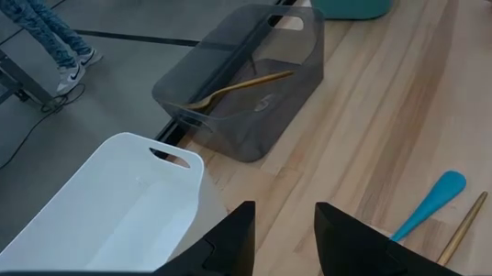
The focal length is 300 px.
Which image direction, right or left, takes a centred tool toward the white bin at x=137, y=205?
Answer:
left
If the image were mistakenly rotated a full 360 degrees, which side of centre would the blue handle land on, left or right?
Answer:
right
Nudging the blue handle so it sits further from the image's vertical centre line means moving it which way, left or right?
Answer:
right
